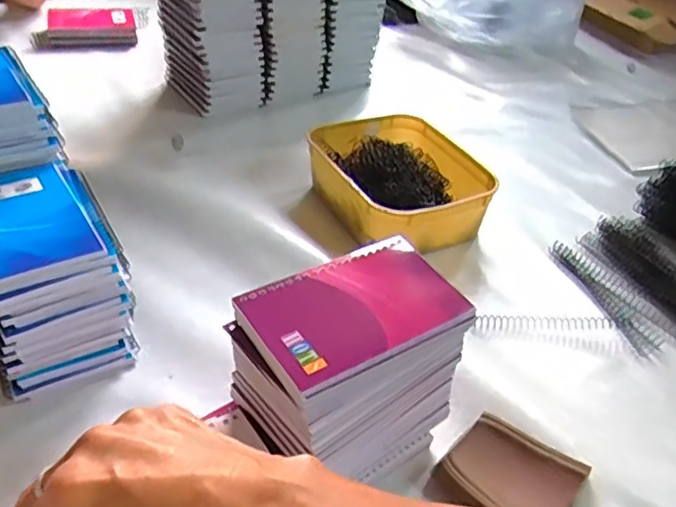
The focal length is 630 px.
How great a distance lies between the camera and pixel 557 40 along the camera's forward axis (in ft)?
3.680

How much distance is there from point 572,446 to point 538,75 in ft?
2.682

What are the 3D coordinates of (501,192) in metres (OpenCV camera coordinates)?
(0.213, -0.080, 0.806)

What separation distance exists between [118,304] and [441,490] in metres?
0.278

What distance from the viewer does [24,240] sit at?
462 millimetres

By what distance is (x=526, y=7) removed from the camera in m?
1.106

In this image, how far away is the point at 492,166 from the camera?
85.4 centimetres

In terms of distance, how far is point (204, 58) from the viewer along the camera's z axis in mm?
837

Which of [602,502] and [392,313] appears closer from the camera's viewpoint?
[392,313]

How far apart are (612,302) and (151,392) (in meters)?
0.447

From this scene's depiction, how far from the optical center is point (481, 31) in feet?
3.608

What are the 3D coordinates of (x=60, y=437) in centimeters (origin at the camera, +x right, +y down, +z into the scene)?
(-20.1, 13.3, 46.4)

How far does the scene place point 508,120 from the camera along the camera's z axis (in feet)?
3.247

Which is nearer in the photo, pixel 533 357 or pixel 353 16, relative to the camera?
pixel 533 357

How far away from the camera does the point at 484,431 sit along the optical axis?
1.539 feet

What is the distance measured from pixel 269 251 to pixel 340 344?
0.966 feet

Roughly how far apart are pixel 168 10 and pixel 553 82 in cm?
66.0

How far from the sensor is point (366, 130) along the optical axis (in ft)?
2.503

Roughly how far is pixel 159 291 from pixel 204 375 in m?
0.119

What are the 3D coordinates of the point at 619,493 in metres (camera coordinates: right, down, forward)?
(0.204, 0.174, 0.444)

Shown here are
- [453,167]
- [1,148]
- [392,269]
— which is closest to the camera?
[392,269]

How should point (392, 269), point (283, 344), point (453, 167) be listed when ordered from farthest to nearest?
point (453, 167) → point (392, 269) → point (283, 344)

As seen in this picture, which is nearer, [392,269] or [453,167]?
[392,269]
